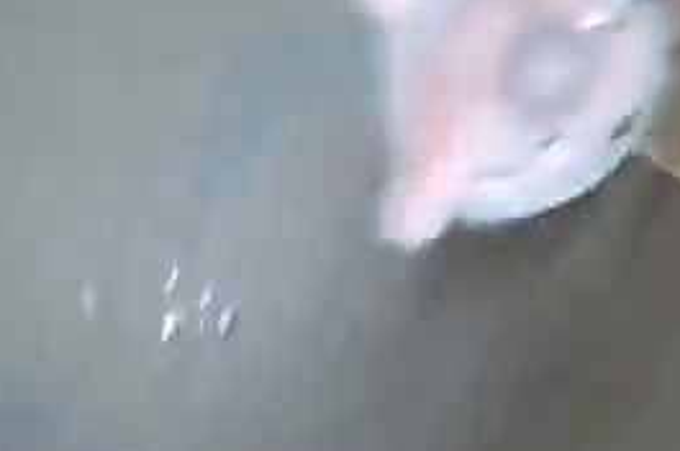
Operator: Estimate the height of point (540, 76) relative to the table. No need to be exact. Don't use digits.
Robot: twenty-six centimetres
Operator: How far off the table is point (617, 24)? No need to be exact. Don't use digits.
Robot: twenty-seven centimetres
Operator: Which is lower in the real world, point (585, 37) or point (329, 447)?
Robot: point (329, 447)
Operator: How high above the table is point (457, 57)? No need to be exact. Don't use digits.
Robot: twenty-four centimetres
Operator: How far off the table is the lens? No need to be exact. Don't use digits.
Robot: forty-nine centimetres
